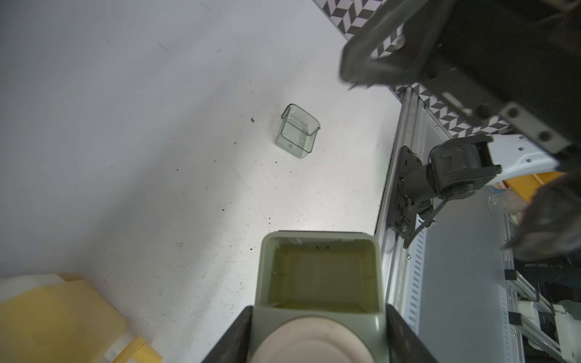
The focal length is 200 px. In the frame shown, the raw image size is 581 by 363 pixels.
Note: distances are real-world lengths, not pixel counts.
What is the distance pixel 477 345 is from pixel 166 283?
0.618 m

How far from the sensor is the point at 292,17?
1.282 feet

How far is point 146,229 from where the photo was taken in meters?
0.198

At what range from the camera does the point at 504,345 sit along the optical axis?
0.506m

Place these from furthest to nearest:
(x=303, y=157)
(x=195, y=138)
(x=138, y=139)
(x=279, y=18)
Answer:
(x=279, y=18) > (x=303, y=157) > (x=195, y=138) > (x=138, y=139)

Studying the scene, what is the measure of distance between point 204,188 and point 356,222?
0.239 meters

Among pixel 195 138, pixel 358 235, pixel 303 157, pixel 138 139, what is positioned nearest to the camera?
pixel 358 235

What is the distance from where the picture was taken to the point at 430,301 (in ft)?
1.277

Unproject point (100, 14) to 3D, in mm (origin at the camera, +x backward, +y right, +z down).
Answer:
(-224, -222, -181)

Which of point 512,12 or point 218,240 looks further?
point 218,240

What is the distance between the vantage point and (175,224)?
0.695 ft

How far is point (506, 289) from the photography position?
586mm

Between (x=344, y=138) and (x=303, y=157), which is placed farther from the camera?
(x=344, y=138)

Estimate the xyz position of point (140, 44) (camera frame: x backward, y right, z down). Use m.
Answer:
(-0.238, -0.190, -0.161)

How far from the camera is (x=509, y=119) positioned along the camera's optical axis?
0.116 m

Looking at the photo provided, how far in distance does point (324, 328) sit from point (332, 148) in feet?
1.033

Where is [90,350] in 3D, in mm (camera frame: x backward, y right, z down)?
(-119, -126, 88)

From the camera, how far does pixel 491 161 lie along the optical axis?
0.286 m

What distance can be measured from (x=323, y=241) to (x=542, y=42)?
0.451ft

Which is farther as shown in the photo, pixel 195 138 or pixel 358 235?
pixel 195 138

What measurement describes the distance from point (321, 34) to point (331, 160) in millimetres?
265

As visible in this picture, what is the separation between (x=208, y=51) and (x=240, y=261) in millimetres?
269

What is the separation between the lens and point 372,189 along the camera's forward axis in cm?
38.8
